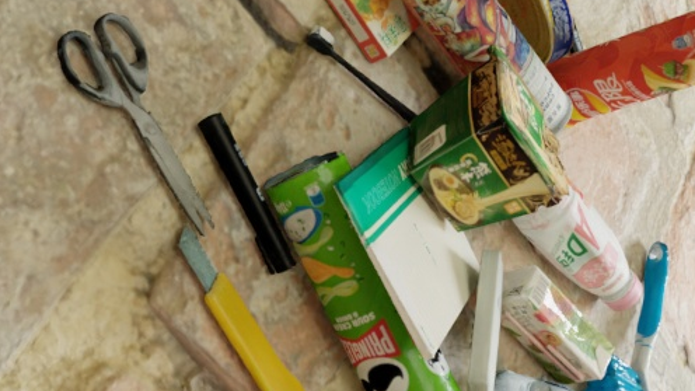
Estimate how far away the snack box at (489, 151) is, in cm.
109.7
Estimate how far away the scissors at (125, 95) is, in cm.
93.8
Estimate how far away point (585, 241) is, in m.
1.180
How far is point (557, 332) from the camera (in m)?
1.141
